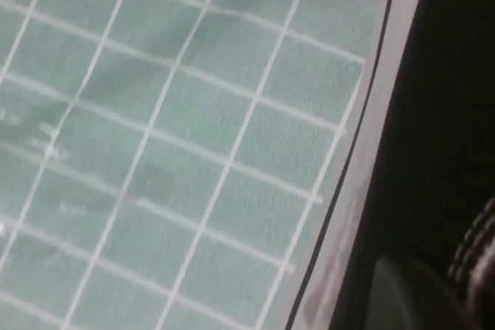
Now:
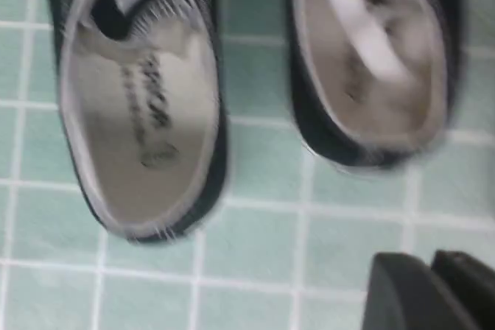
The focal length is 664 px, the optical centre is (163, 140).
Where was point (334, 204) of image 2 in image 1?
out of view
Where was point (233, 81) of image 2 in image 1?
hidden
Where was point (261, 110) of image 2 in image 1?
hidden
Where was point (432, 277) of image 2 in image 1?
on the gripper
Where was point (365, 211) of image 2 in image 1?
out of view
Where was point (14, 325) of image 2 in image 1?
out of view
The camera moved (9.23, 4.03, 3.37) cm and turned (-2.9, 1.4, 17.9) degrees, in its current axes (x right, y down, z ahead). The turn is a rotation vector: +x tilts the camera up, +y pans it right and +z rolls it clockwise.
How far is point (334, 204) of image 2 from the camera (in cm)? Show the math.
Same point in image 1: out of view, so can't triangulate
Depth ≈ 30.4 cm
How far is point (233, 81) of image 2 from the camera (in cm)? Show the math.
Same point in image 1: hidden, so can't triangulate
Depth ≈ 31.1 cm
